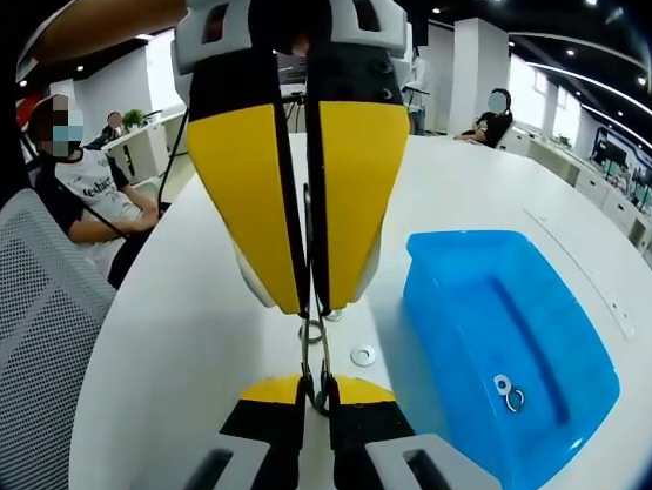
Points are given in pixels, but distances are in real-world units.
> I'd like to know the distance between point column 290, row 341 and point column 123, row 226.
753 mm
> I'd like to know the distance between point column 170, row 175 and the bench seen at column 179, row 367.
3359 mm
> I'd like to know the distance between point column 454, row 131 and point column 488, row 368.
4579 mm
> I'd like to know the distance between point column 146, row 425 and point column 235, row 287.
131 mm
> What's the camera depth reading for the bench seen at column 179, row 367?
130 mm
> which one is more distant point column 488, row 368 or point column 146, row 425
Point column 488, row 368
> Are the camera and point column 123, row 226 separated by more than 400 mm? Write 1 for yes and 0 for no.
1
